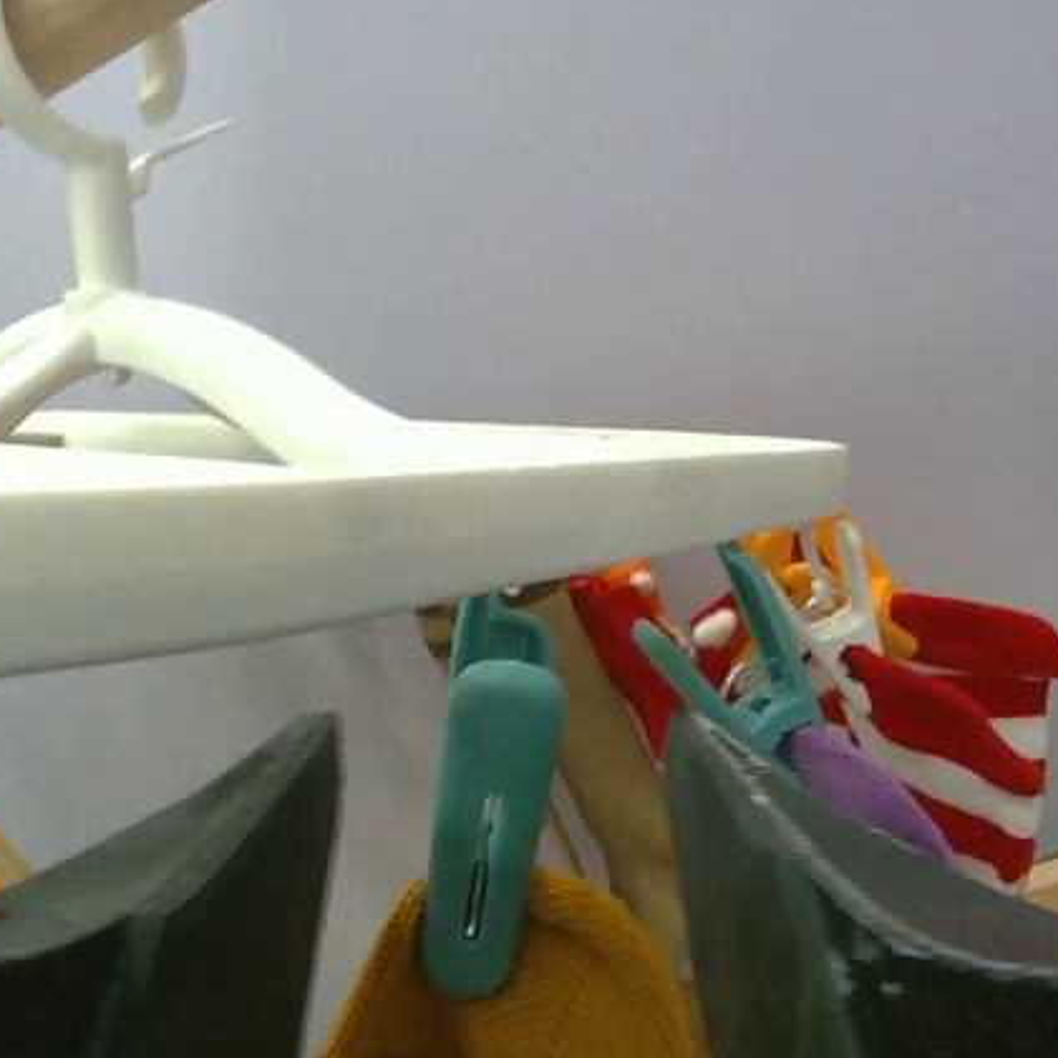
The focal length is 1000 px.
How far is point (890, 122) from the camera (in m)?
0.453
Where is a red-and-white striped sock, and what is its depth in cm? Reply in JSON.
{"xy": [943, 711], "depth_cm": 25.6}
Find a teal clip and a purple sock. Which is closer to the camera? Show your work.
Teal clip: at (494, 799), depth ≈ 13.6 cm
Purple sock: at (855, 787), depth ≈ 20.1 cm
Compare the depths: 13.6 < 20.1
Closer to the camera: teal clip
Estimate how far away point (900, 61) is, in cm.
44.2
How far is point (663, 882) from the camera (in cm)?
50.3
